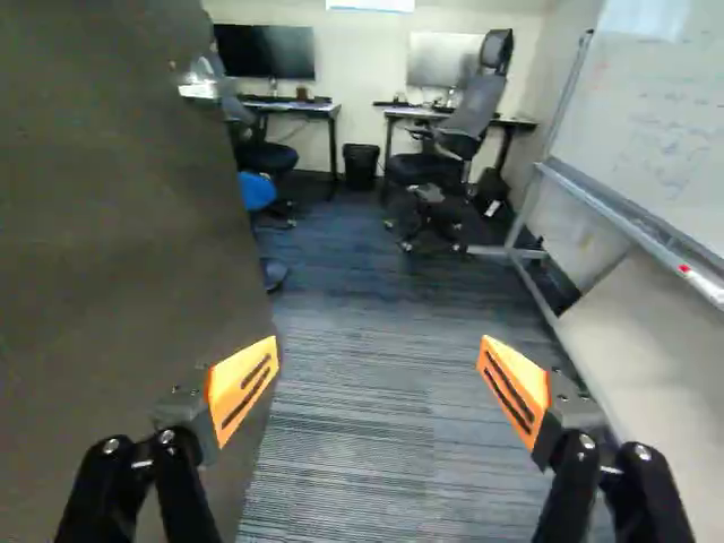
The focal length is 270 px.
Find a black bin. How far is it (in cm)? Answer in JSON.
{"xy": [360, 157], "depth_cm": 266.1}
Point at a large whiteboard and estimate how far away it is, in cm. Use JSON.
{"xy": [641, 127], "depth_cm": 89.6}
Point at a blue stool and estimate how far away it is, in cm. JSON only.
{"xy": [257, 189], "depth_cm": 122.7}
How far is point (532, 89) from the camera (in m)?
2.281
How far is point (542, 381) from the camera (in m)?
0.133
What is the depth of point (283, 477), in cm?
86.3
